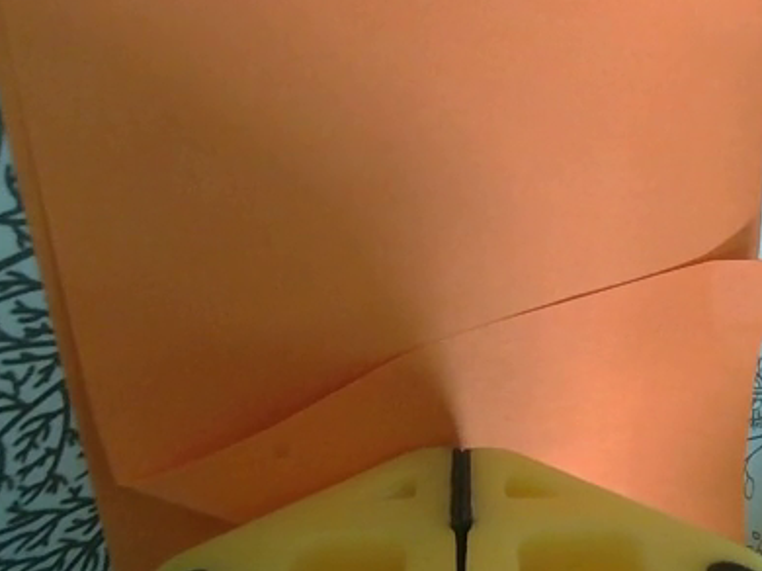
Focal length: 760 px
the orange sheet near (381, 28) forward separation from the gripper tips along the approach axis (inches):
0.3
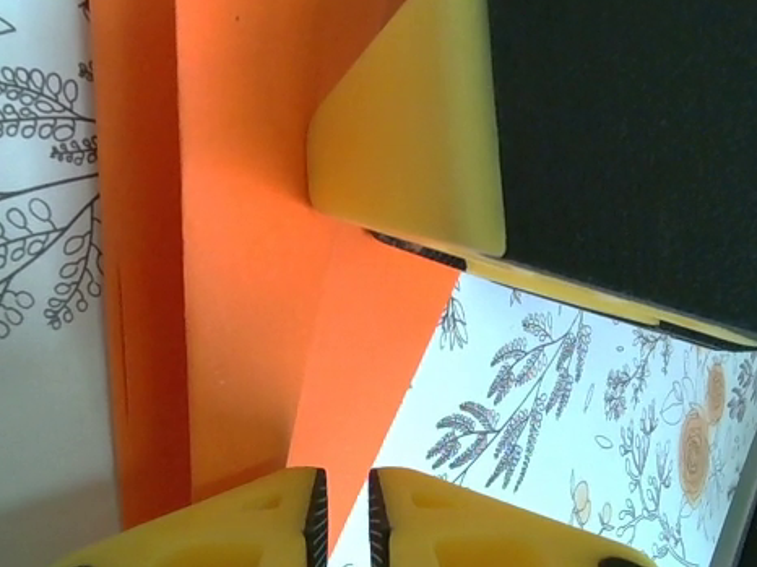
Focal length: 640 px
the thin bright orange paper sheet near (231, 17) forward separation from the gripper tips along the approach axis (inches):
1.3
